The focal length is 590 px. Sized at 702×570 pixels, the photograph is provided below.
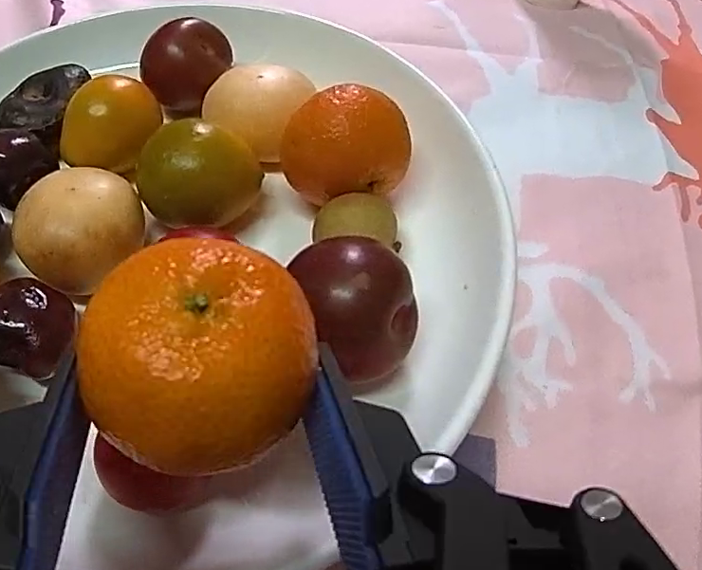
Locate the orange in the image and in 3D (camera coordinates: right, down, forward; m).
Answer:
(197,351), at (-0.024, 0.011, 0.091)

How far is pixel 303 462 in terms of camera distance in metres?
0.158

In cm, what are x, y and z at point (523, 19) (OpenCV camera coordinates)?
(10.8, -14.7, 30.6)

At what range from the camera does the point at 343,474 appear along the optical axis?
0.299 ft

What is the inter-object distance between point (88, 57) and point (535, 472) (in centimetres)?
25.2

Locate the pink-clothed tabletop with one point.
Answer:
(684,351)

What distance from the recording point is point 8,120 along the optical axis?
20.7 cm

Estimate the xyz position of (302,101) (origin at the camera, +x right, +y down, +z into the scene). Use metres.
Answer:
(-0.017, -0.068, 0.210)

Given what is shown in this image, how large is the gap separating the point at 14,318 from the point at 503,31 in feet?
0.919

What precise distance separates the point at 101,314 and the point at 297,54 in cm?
18.1

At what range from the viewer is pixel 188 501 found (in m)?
0.139

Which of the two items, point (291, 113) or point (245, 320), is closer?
point (245, 320)

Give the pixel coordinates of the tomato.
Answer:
[145,481]

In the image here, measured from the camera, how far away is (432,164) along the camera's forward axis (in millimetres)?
207

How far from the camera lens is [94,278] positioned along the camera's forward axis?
172mm

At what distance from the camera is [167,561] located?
0.134 meters

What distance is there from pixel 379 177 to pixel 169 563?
0.132 meters

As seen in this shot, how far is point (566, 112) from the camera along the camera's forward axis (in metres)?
0.256

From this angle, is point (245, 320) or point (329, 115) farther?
point (329, 115)

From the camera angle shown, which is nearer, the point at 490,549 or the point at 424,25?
the point at 490,549
